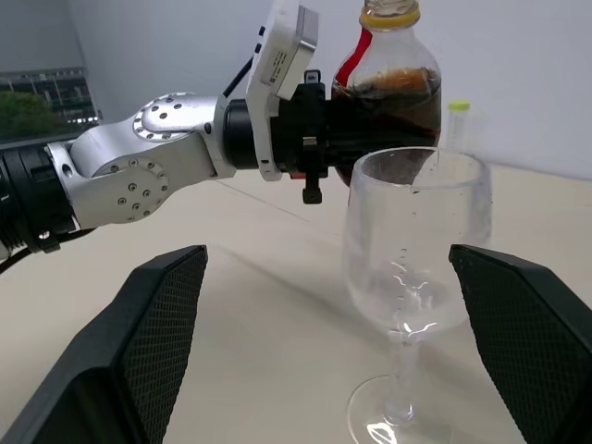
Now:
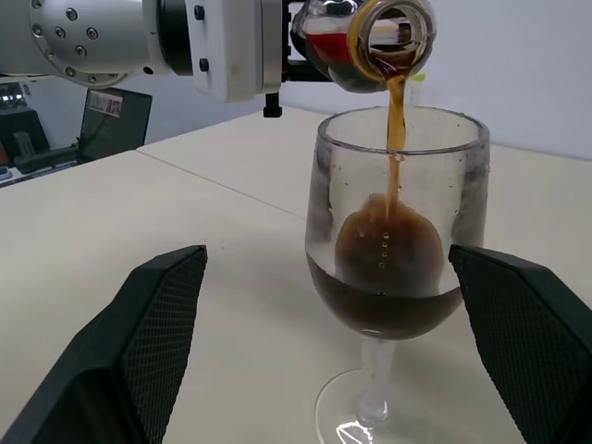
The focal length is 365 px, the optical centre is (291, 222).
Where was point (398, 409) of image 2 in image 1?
[422, 411]
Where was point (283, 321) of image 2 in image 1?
[322, 332]
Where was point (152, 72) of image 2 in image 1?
moved
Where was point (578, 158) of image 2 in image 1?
out of view
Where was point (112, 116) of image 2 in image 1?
hidden
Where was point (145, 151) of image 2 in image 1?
hidden
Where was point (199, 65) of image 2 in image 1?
moved
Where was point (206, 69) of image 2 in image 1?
moved
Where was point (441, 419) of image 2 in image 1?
[463, 424]
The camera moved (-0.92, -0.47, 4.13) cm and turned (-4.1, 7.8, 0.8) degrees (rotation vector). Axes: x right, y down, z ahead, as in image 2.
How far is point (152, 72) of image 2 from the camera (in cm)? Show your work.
Same point in image 1: it moved, so can't triangulate
Estimated depth: about 21.5 cm
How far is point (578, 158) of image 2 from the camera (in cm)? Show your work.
Same point in image 1: out of view, so can't triangulate
Estimated depth: about 54.8 cm
